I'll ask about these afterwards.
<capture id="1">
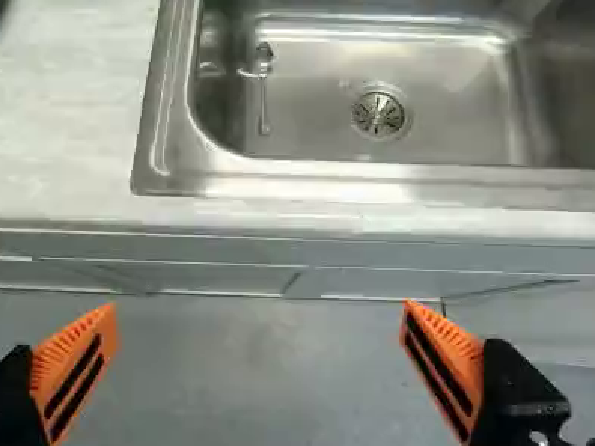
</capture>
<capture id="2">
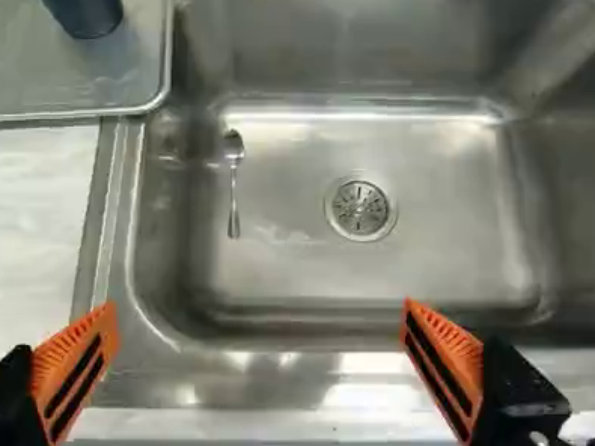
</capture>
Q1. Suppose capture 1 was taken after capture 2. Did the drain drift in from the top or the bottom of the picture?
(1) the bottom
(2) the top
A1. 1

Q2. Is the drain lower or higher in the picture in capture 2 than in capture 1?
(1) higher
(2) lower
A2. 2

